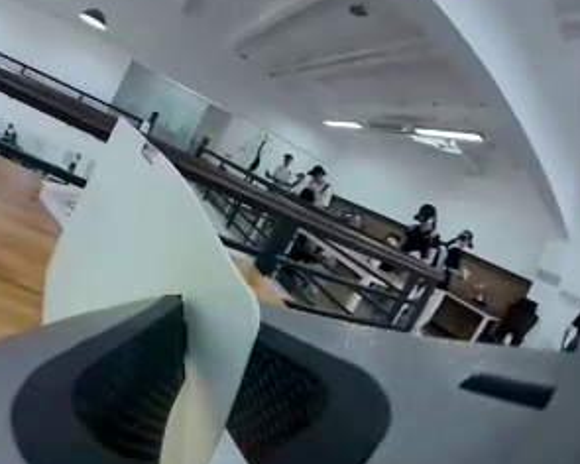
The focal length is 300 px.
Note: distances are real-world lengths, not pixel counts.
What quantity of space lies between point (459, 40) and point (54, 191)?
1.955m

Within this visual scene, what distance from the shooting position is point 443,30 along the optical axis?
1.361 meters

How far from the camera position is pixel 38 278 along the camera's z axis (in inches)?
14.12

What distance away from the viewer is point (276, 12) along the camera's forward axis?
13.666 feet

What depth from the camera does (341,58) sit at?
4.861m

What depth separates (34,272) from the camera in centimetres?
35.9

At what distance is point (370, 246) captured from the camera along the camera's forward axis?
1.535m

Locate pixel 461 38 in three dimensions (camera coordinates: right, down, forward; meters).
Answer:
(0.994, -0.948, 1.371)

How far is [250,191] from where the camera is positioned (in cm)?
109.2

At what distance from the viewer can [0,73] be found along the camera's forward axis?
0.513m

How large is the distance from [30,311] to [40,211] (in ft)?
0.968

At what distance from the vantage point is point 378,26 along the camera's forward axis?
369.8 centimetres

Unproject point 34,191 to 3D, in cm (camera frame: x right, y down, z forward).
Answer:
(-58.6, -6.4, 52.2)

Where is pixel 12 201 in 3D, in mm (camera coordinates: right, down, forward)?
(-560, -30, 439)
